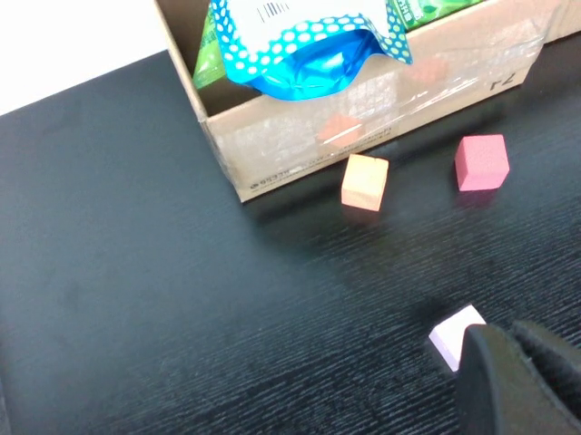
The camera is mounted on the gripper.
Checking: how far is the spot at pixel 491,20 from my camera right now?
It's roughly 0.422 m from the lens.
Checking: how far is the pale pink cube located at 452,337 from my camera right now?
It's roughly 0.434 m from the lens.
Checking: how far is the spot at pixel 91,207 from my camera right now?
It's roughly 0.560 m from the lens.
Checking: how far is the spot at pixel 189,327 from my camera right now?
It's roughly 0.497 m from the lens.
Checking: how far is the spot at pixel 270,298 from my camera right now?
It's roughly 0.500 m from the lens.
